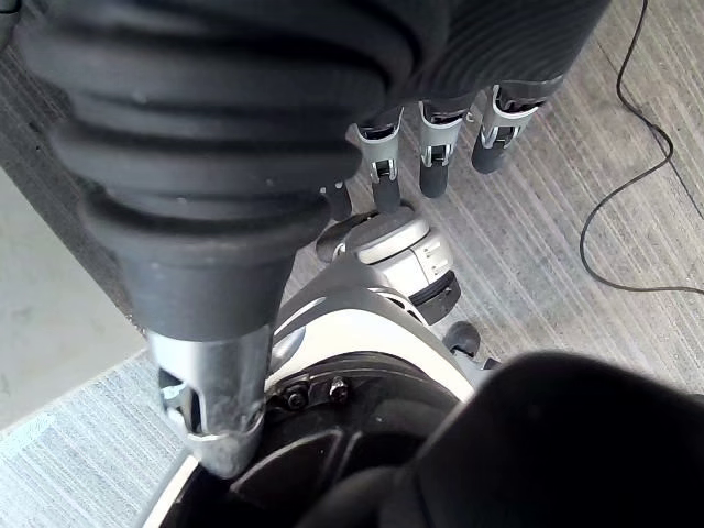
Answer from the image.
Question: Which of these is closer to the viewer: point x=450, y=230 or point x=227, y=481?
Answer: That's point x=227, y=481.

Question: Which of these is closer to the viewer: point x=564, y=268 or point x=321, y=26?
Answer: That's point x=321, y=26.

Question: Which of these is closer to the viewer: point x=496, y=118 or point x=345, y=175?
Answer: That's point x=345, y=175.

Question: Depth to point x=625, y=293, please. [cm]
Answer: That's 58.2 cm.

